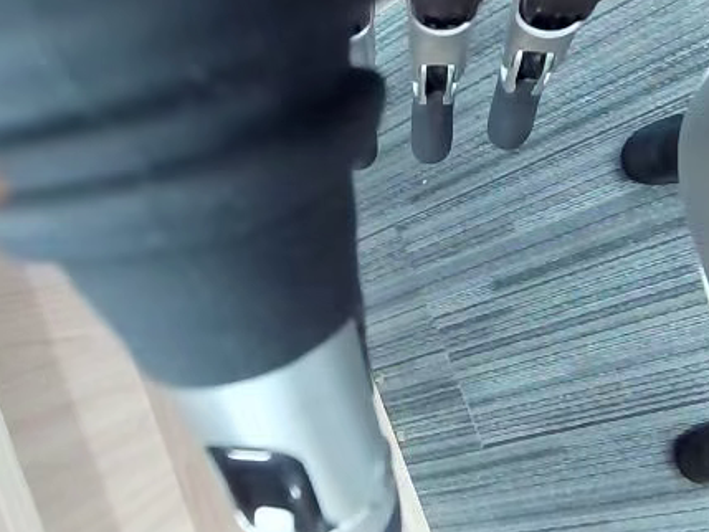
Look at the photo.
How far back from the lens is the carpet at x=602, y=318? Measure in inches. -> Approximately 22.8 in.
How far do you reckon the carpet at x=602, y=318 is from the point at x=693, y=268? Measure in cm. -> Approximately 10.8 cm.
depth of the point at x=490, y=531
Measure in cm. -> Approximately 67.1 cm.
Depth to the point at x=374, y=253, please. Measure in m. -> Approximately 0.701 m.
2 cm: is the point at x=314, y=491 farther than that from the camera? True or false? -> True.
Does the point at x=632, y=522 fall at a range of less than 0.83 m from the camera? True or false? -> True.
